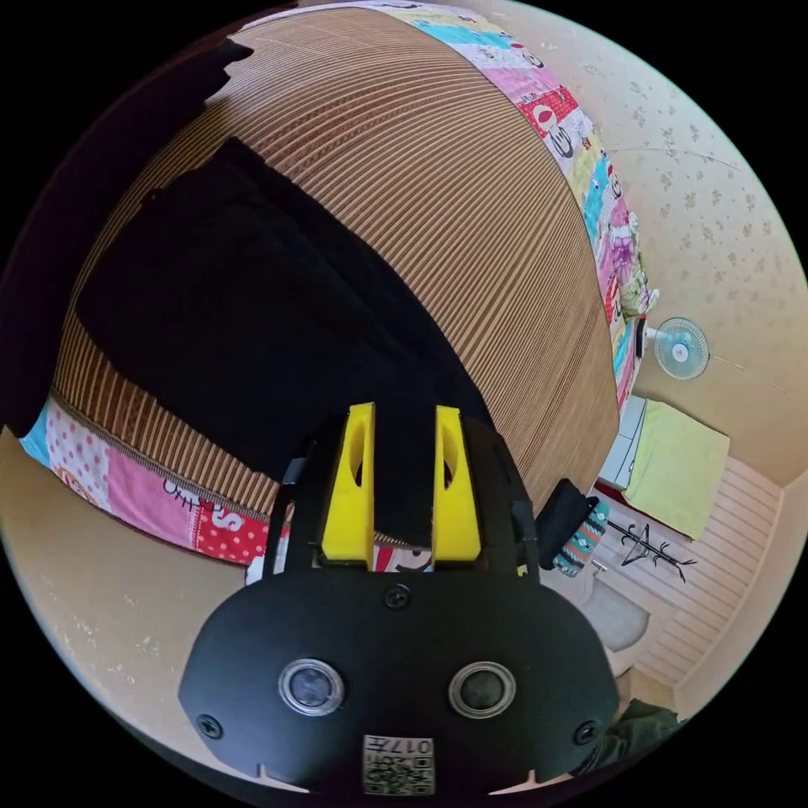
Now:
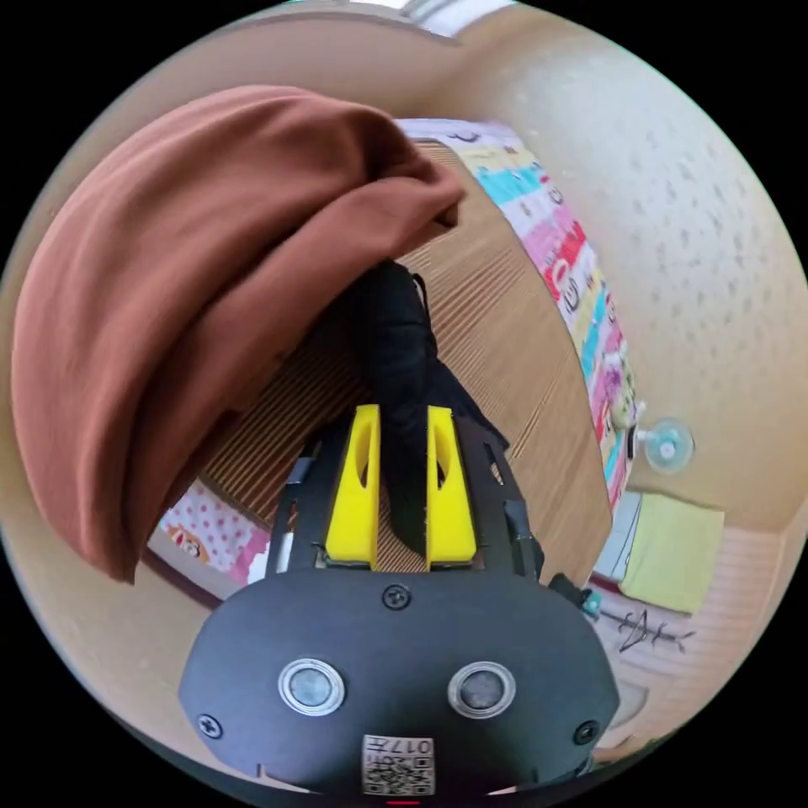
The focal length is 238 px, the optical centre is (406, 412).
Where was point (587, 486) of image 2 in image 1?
[596, 375]
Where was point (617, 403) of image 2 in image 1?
[627, 284]
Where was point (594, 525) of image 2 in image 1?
[601, 425]
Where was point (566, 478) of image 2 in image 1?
[572, 359]
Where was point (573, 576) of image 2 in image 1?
[578, 482]
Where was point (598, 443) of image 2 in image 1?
[607, 325]
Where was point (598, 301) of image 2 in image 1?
[598, 166]
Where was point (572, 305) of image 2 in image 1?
[565, 152]
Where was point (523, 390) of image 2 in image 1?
[503, 217]
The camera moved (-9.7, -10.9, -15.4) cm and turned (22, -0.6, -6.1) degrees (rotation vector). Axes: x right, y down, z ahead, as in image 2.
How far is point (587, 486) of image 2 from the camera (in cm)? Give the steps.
Match in image 1: (596, 375)
Lens distortion: too large to triangulate
Depth by eye: about 79.4 cm
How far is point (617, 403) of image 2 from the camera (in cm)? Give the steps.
Match in image 1: (627, 284)
Lens distortion: too large to triangulate
Depth by eye: about 86.5 cm
